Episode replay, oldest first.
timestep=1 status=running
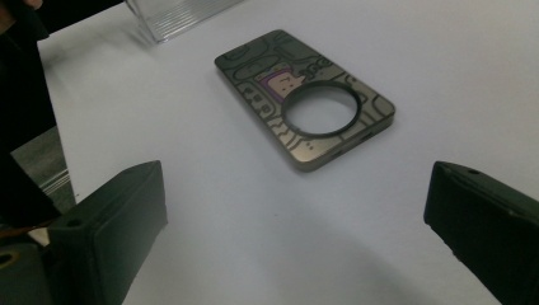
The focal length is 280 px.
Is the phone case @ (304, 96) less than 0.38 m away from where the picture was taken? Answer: Yes
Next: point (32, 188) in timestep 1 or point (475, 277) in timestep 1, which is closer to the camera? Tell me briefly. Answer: point (475, 277) in timestep 1
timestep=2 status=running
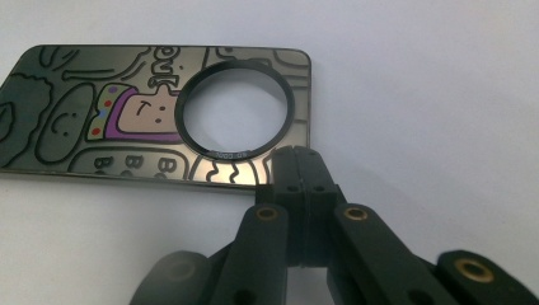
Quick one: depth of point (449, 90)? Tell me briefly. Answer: The camera is 0.136 m from point (449, 90).
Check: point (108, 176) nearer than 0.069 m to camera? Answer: No
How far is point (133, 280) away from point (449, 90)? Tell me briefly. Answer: Around 0.166 m.
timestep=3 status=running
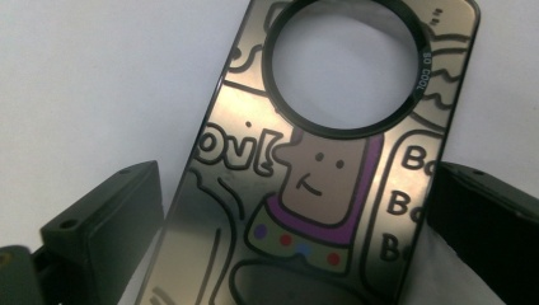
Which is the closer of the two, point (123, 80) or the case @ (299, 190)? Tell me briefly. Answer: That would be the case @ (299, 190).
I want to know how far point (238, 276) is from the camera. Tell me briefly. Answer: 0.091 m, roughly.
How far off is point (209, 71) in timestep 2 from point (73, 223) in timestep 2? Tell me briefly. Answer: Just about 0.093 m.
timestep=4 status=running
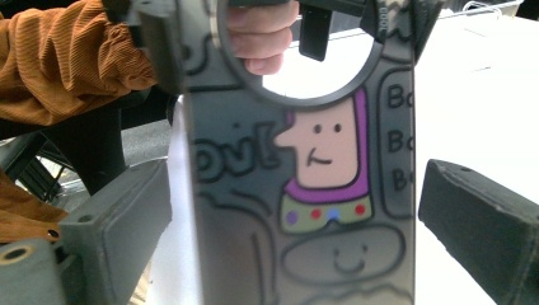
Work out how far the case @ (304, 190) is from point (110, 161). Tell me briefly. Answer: Somewhere around 0.435 m.
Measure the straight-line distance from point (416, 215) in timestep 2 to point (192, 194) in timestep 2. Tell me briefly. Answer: About 0.094 m.
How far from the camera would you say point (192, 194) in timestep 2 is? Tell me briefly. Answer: Depth: 0.121 m.
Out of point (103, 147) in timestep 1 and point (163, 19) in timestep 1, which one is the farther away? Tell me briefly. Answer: Point (163, 19) in timestep 1 is farther.
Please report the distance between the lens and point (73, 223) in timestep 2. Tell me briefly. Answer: The depth is 0.119 m.
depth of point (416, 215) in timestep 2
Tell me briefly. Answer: Maybe 0.111 m.
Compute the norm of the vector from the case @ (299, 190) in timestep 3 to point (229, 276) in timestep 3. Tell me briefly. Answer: Roughly 0.036 m.
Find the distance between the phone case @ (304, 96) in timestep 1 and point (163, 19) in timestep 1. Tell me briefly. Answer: Best guess: 0.222 m.
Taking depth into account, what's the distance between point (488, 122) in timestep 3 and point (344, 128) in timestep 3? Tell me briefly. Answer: Roughly 0.051 m.
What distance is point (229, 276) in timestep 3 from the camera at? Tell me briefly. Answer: The camera is 0.091 m from point (229, 276) in timestep 3.
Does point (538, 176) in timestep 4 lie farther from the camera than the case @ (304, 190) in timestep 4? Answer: Yes
